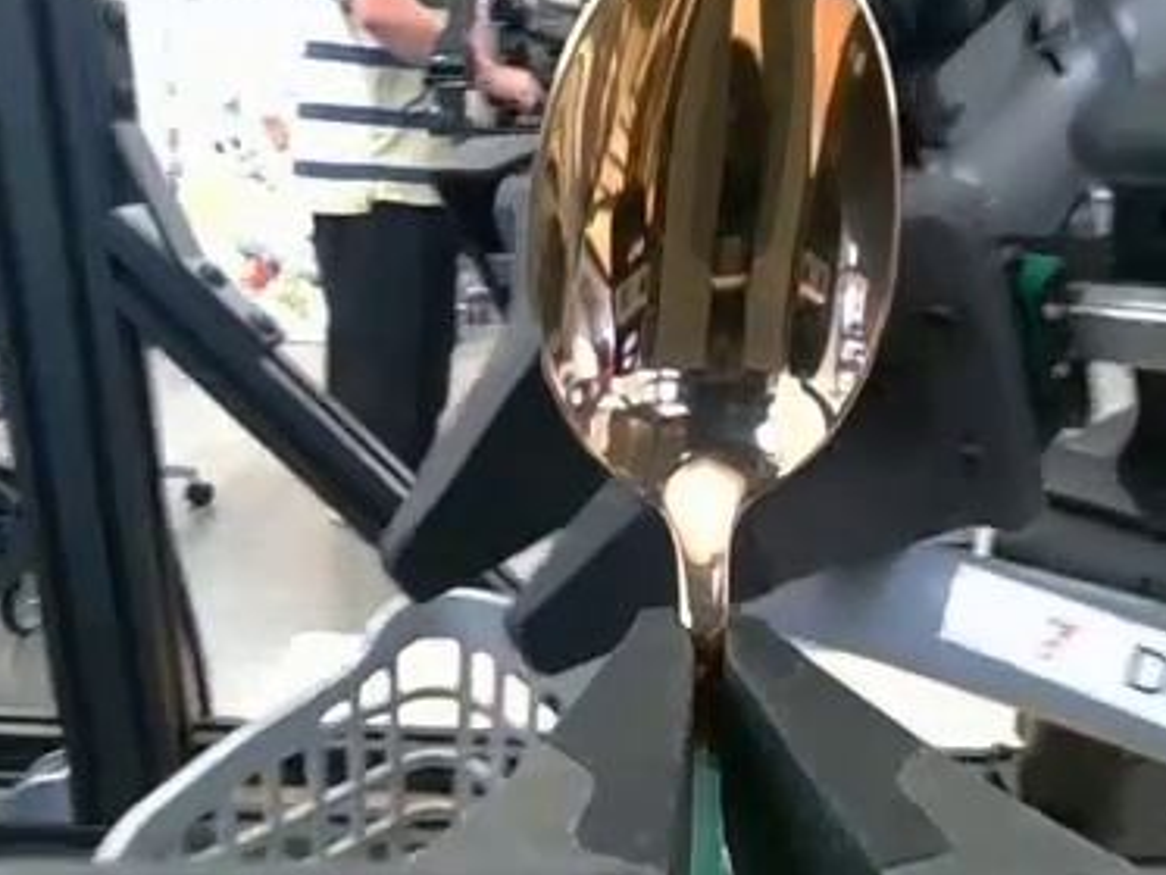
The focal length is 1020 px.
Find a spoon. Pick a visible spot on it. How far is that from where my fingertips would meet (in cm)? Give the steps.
Where the fingertips would meet: pixel (709, 656), depth ≈ 10.9 cm
Spoon: pixel (717, 167), depth ≈ 10.3 cm
Ahead = object depth - fingertip depth = 10.3 - 10.9 = -0.6 cm
Right of the fingertips ≈ 0.0 cm
Down from the fingertips ≈ -5.1 cm
Straight-line distance = √(ahead² + right² + down²) = √((-0.6)² + 0.0² + (-5.1)²) = 5.1 cm
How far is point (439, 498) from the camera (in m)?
0.158
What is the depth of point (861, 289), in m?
0.107
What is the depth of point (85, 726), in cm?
34.5
